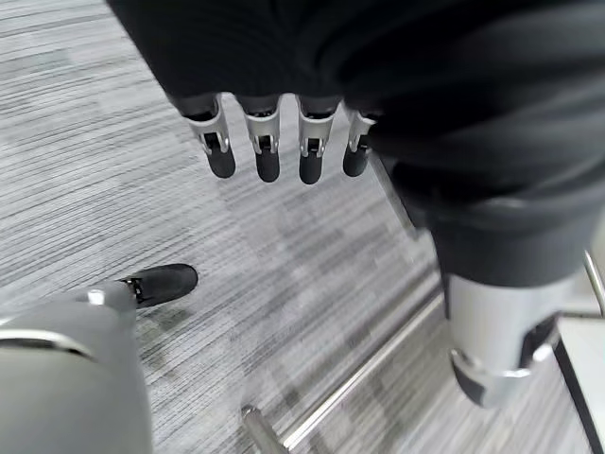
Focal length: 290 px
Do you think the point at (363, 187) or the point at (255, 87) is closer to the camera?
In the comparison between the point at (363, 187) and the point at (255, 87), the closer to the camera is the point at (255, 87).

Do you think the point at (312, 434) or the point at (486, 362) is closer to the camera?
In the comparison between the point at (312, 434) and the point at (486, 362), the closer to the camera is the point at (486, 362).

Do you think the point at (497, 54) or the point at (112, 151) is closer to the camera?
In the comparison between the point at (497, 54) and the point at (112, 151), the closer to the camera is the point at (497, 54).

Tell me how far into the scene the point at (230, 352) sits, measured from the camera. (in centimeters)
The depth at the point at (230, 352) is 58.6 cm.

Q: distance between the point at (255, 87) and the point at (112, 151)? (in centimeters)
Taking depth into account, the point at (255, 87) and the point at (112, 151) are 58.7 cm apart.

